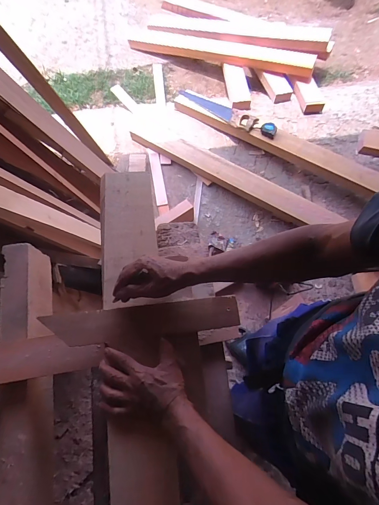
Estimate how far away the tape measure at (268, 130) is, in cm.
160.5
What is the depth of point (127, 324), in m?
0.563
